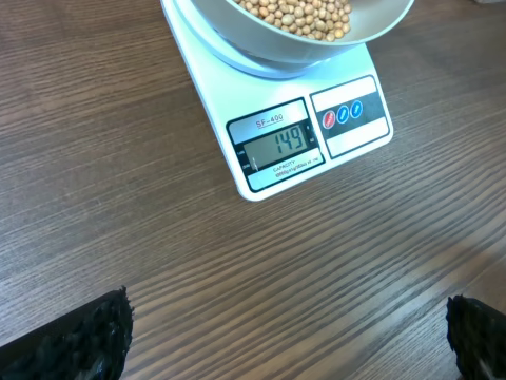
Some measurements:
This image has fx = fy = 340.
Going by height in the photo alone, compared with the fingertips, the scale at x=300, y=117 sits higher.
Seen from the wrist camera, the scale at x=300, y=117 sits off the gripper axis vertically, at 0.6 centimetres up.
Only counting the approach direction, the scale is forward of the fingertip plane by 19.5 centimetres.
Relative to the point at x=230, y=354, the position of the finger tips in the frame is higher.
